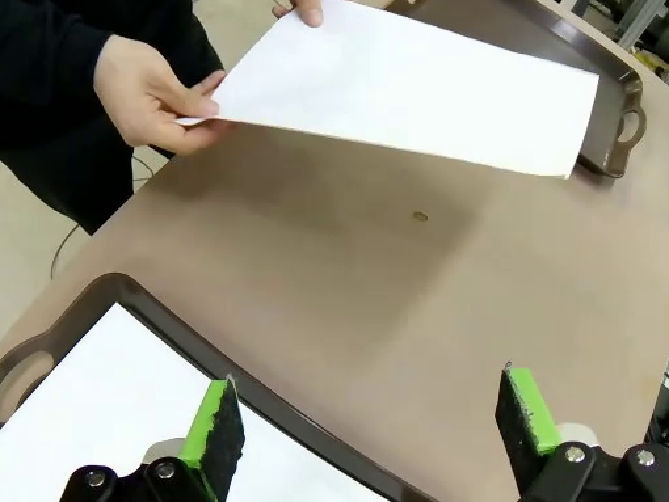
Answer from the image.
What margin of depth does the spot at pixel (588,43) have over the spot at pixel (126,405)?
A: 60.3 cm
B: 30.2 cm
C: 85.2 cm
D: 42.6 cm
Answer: B: 30.2 cm
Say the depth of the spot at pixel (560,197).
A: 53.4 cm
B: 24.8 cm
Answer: A: 53.4 cm
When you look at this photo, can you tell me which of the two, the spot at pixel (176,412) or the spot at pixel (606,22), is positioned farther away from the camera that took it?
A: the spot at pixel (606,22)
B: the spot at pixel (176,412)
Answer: A: the spot at pixel (606,22)
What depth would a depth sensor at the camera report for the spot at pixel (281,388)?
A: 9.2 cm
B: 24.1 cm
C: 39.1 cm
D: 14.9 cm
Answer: C: 39.1 cm
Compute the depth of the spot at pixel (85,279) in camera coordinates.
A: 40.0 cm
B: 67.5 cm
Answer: A: 40.0 cm
